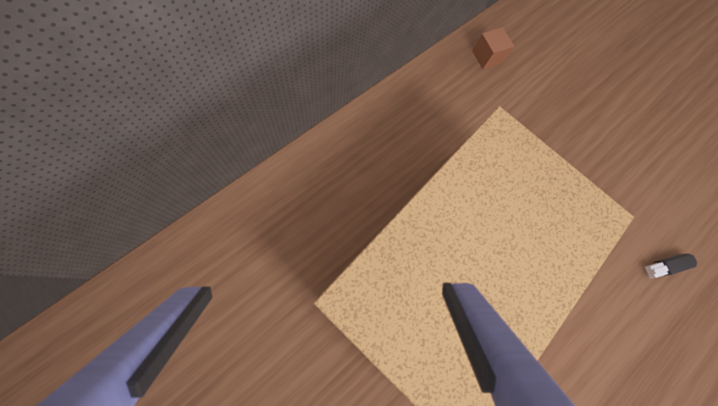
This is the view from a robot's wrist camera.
Is the gap between the camera and the plug near x=671, y=265 smaller than 20 centimetres?
(A) Yes (B) No

B

Figure out whether the box near x=485, y=239 or the cube near x=493, y=47 is nearer the camera.
(A) the box (B) the cube

A

Which is nearer in depth, pixel x=406, y=389 or pixel x=214, y=394?
(A) pixel x=406, y=389 (B) pixel x=214, y=394

A

Depth estimate for pixel x=666, y=300, please.
(A) 23.2 centimetres (B) 33.2 centimetres

B

Can you measure the plug near x=671, y=265 to the cube near x=493, y=47?
(A) 44.2 centimetres (B) 29.1 centimetres

B

I want the one farther from the camera, pixel x=13, y=13 or pixel x=448, y=240.
(A) pixel x=13, y=13 (B) pixel x=448, y=240

A

What's the 3D distance pixel x=558, y=281 to pixel x=156, y=188?
(A) 40.4 centimetres (B) 87.4 centimetres (C) 189.3 centimetres

B

Find how much deeper pixel x=156, y=188 is than pixel x=558, y=281 in this image.
(A) 21.1 centimetres (B) 58.5 centimetres (C) 35.1 centimetres (D) 12.6 centimetres

B

